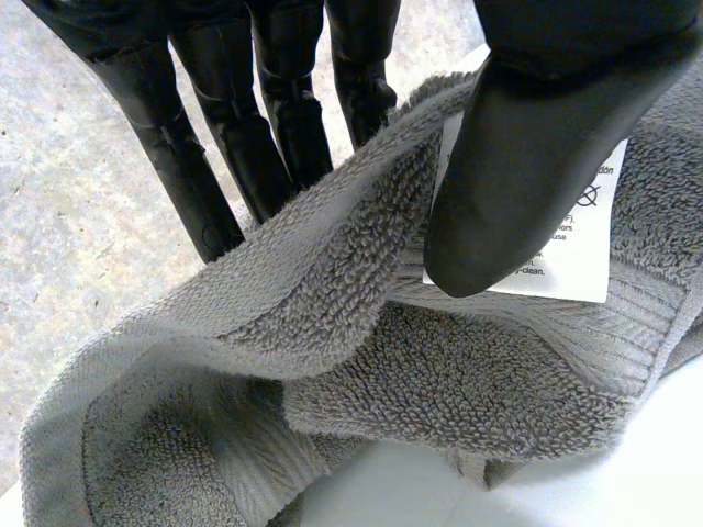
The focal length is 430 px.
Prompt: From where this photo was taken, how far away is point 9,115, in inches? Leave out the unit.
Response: 20.3

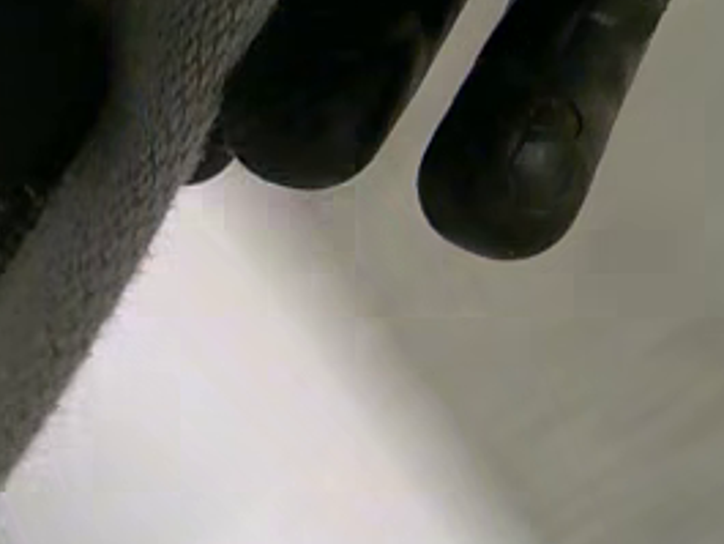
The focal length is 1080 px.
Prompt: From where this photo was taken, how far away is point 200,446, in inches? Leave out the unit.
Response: 18.7

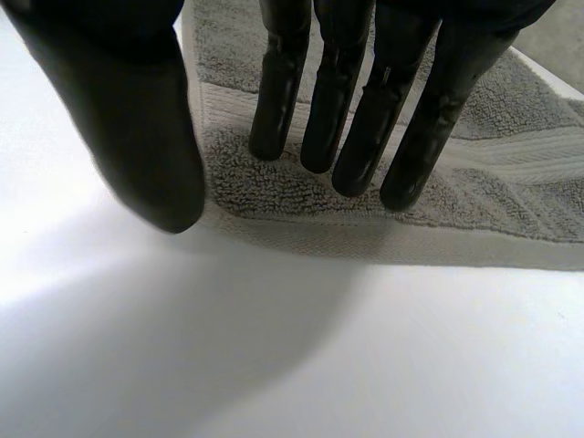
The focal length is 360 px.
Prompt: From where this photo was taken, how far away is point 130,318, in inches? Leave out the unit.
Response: 4.1

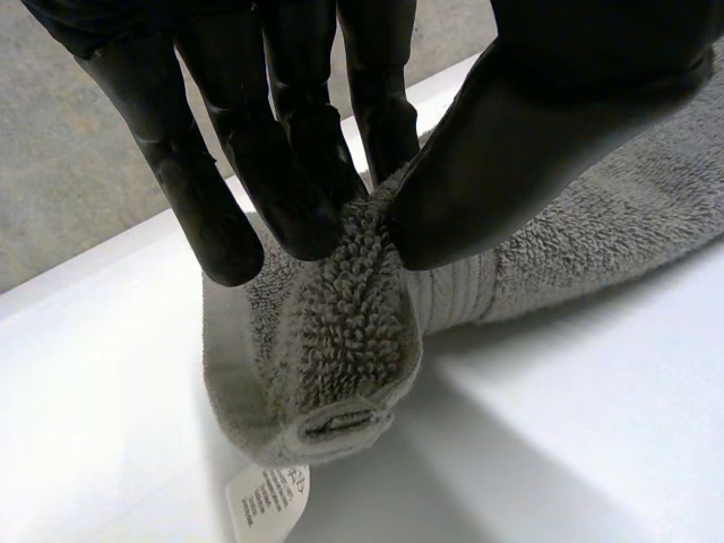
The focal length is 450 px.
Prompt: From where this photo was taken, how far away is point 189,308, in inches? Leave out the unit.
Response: 12.0

